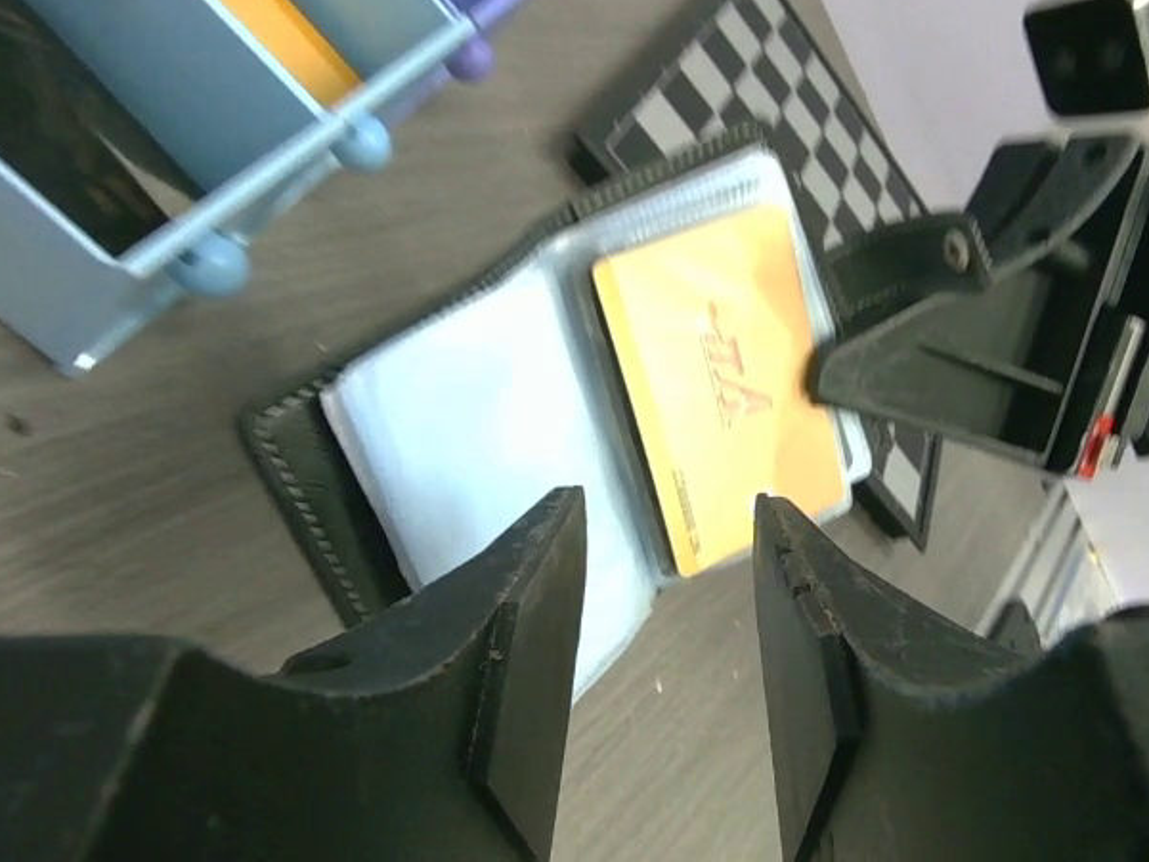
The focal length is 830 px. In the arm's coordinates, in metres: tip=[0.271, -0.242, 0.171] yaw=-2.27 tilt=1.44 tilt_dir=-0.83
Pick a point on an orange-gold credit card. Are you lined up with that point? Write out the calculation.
Orange-gold credit card: pixel (700, 293)
Where the gripper would land, going straight down: (304, 652)
Offset right in the image ≈ 0.020 m
Offset up in the image ≈ 0.064 m
Image right, in the arm's axes = (cos(yaw), sin(yaw)) = (cos(-2.27), sin(-2.27)) = (-0.644, -0.765)
Image up, in the arm's axes = (-sin(yaw), cos(yaw)) = (0.765, -0.644)
Move = offset right × image right + offset up × image up = 0.020 × (-0.644, -0.765) + 0.064 × (0.765, -0.644) = (0.036, -0.057) m
New position = tip + move = (0.271, -0.242) + (0.036, -0.057) = (0.307, -0.299) m
Length of the move = √(0.036² + (-0.057)²) = 0.067 m
Lined up (within 0.02 m)? 0.067 ≥ 0.02, so no
